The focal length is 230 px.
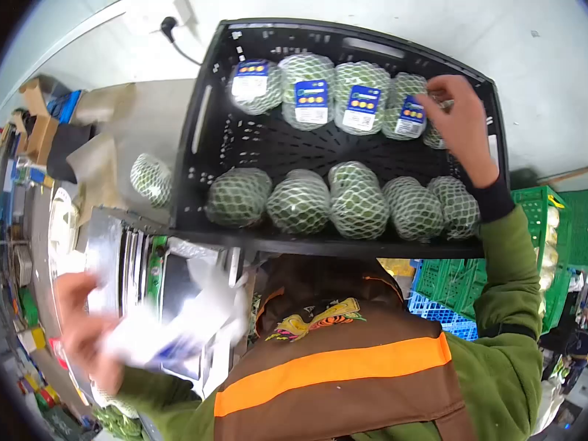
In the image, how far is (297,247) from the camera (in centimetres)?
29.6

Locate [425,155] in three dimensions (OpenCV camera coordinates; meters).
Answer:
(0.345, -0.171, 0.503)

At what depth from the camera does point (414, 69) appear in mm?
351

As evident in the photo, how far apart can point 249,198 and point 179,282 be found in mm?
338

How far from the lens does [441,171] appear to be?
505 mm

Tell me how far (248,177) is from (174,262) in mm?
326

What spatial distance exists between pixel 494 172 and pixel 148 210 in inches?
32.66

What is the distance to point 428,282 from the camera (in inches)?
43.84

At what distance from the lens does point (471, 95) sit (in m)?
0.190

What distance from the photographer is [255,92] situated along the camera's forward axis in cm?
36.5

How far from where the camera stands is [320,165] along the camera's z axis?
0.512 metres

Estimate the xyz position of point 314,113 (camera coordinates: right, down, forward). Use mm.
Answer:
(37, -210, 407)

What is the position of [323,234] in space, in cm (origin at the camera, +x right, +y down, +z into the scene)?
(5.3, 2.5, 40.7)

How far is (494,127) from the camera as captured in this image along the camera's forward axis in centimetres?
30.1

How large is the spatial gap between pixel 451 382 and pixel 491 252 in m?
0.213

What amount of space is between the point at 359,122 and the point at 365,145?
10.7 centimetres

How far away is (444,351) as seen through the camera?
0.152 metres
